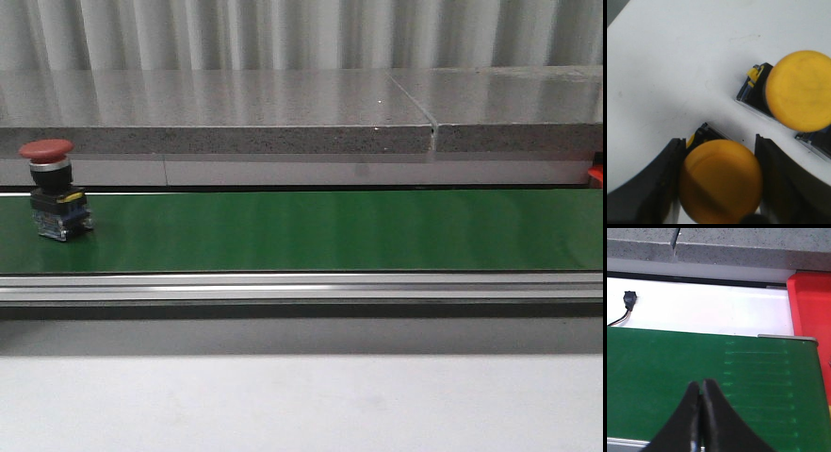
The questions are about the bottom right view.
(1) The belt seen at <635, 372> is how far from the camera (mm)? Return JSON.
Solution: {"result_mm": 329}
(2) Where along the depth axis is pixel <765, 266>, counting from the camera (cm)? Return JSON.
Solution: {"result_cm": 47.7}
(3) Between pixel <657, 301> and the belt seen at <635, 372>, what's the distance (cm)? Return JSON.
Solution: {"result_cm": 20.1}
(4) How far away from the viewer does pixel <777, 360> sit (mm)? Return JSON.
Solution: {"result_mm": 348}
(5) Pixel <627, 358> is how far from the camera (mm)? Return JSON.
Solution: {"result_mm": 341}
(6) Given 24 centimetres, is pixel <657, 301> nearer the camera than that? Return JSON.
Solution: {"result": false}
